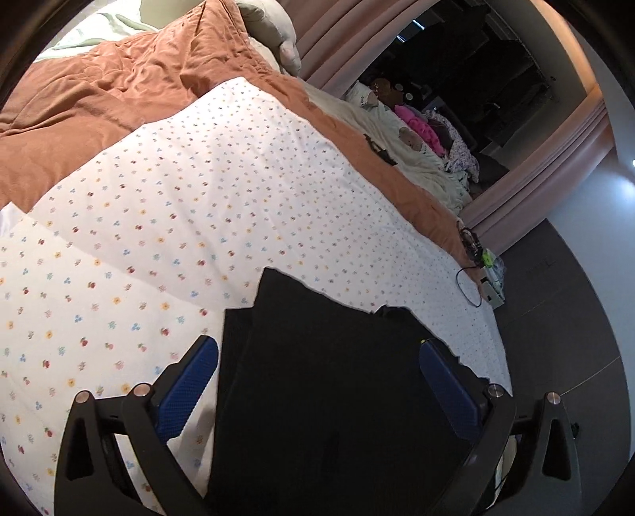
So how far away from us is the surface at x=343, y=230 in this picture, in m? 0.448
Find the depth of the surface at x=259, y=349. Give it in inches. 8.4
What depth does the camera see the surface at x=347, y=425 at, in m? 0.213
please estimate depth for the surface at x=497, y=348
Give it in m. 0.710
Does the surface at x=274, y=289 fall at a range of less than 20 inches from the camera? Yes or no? yes
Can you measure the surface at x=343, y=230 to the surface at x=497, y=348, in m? 0.798
